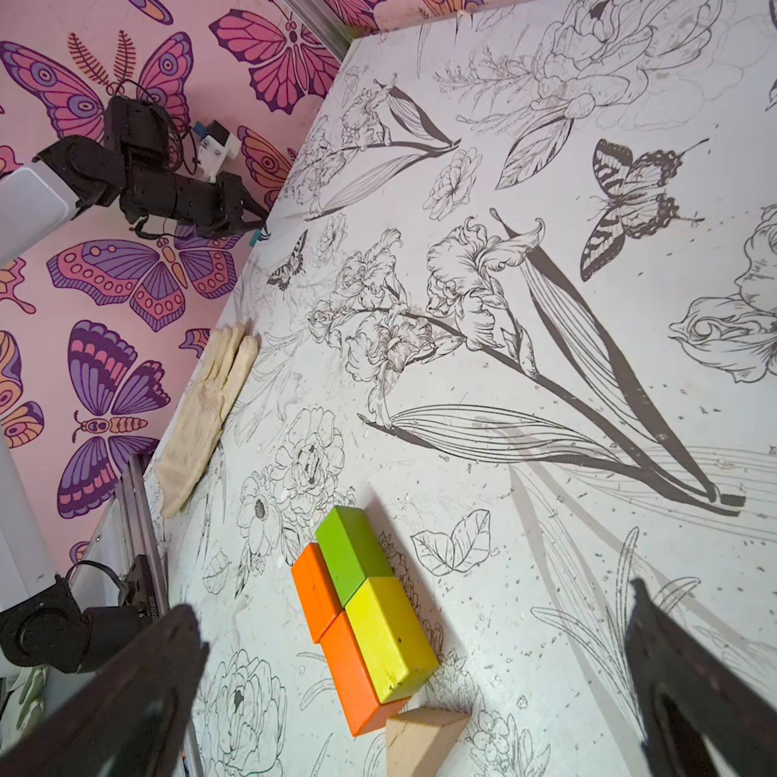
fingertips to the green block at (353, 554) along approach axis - 16 centimetres
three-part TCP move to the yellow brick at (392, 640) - 1 centimetre to the left, 16 centimetres down, 11 centimetres forward
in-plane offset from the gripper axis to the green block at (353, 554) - 4 centimetres to the left, 15 centimetres down
